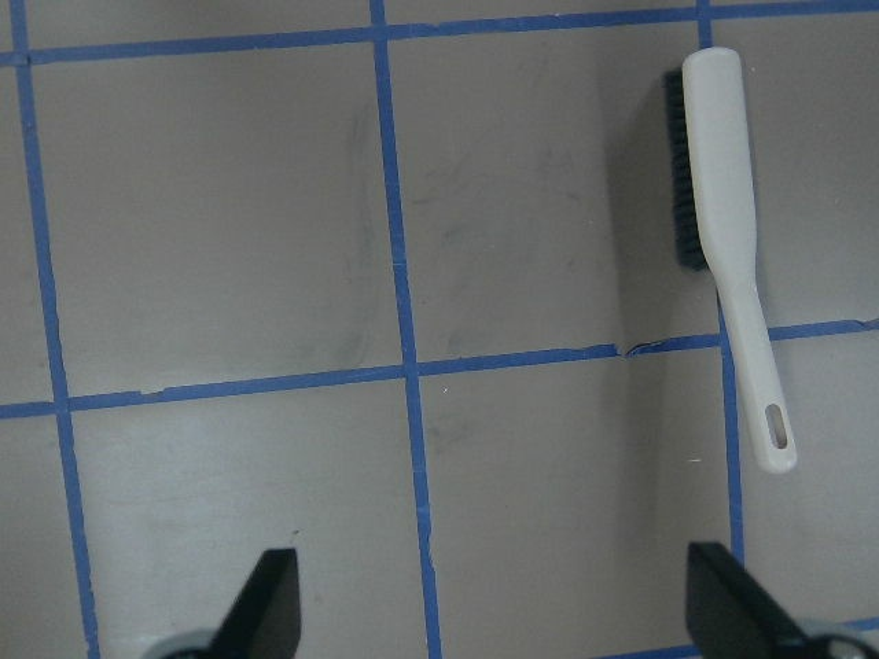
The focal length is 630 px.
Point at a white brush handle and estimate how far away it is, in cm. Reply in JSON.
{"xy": [712, 69], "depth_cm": 42.0}
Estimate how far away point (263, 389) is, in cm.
45.6
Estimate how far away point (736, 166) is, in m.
0.42
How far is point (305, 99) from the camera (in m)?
0.45
